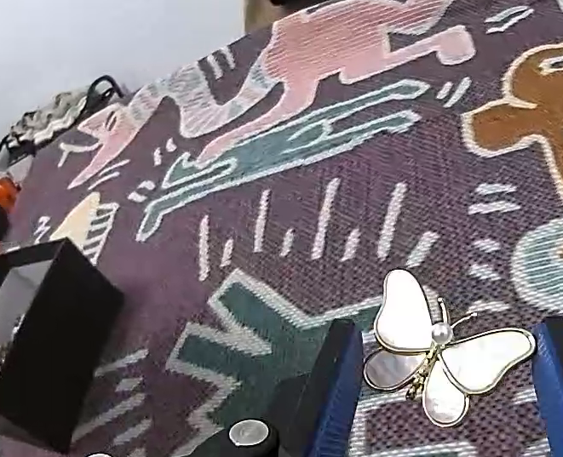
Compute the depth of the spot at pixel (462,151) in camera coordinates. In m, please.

It's about 0.282 meters away.

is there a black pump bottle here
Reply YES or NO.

NO.

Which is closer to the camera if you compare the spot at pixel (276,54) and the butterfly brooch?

That would be the butterfly brooch.

